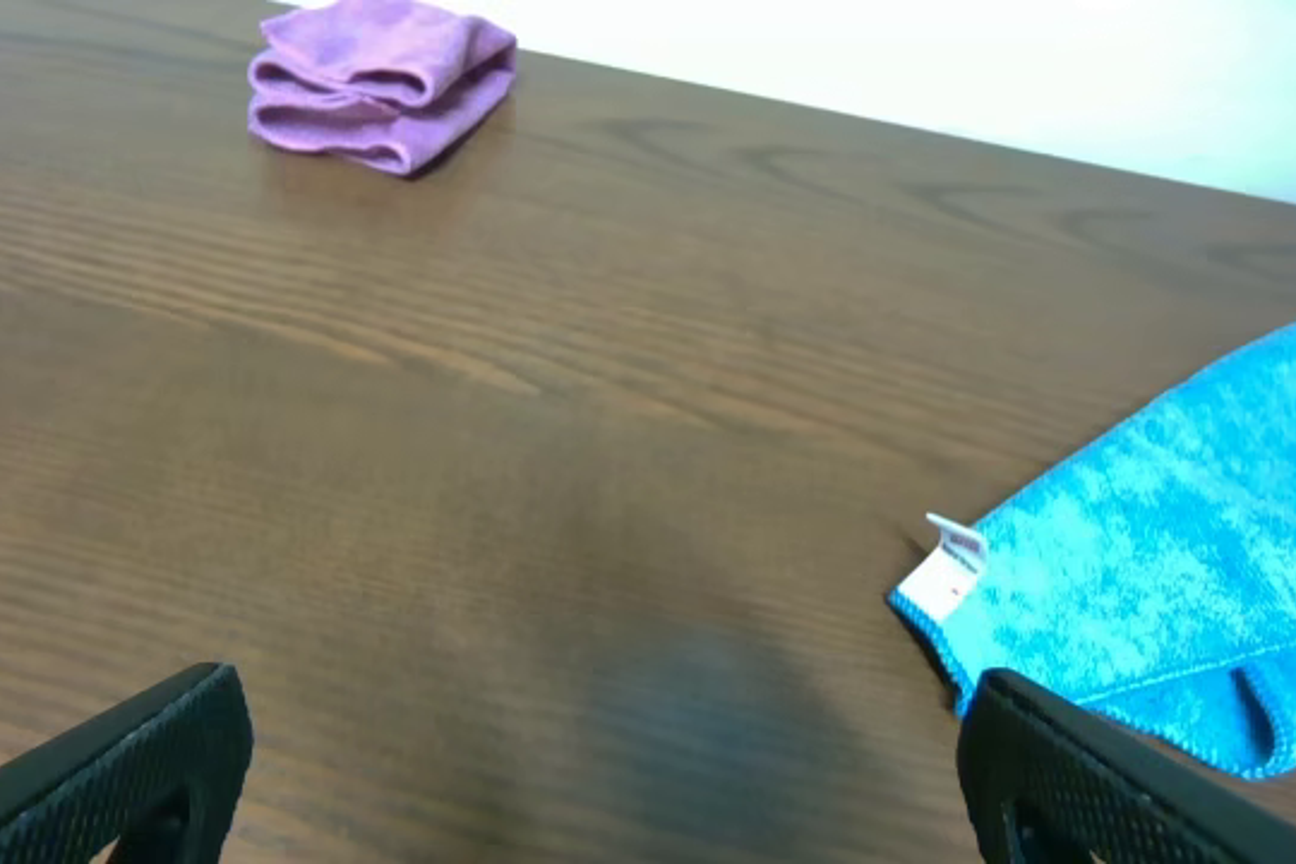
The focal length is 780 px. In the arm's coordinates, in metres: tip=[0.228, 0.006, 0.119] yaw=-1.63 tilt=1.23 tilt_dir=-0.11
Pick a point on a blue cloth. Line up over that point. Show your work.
Blue cloth: at (1165, 598)
Where the gripper would land: below the image
Error right in the image ~ 0.232 m
Error up in the image ~ 0.118 m
Image right, in the arm's axes = (cos(yaw), sin(yaw)) = (cos(-1.63), sin(-1.63)) = (-0.059, -0.998)
Image up, in the arm's axes = (-sin(yaw), cos(yaw)) = (0.998, -0.059)
Move = error right * image right + error up * image up = 0.232 * (-0.059, -0.998) + 0.118 * (0.998, -0.059) = (0.104, -0.238) m
Goal = tip + move = (0.228, 0.006) + (0.104, -0.238) = (0.332, -0.232) m
Length of the move = sqrt(0.104**2 + (-0.238)**2) = 0.260 m
Lined up to begin with (within 0.02 m)? 0.260 >= 0.02, so no
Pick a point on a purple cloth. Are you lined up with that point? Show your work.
Purple cloth: at (382, 73)
Where the gripper would land: below the image
Error right in the image ~ -0.104 m
Error up in the image ~ 0.372 m
Image right, in the arm's axes = (cos(yaw), sin(yaw)) = (cos(-1.63), sin(-1.63)) = (-0.059, -0.998)
Image up, in the arm's axes = (-sin(yaw), cos(yaw)) = (0.998, -0.059)
Move = error right * image right + error up * image up = -0.104 * (-0.059, -0.998) + 0.372 * (0.998, -0.059) = (0.377, 0.082) m
Goal = tip + move = (0.228, 0.006) + (0.377, 0.082) = (0.605, 0.088) m
Length of the move = sqrt(0.377**2 + 0.082**2) = 0.386 m
Lined up (within 0.02 m)? 0.386 >= 0.02, so no
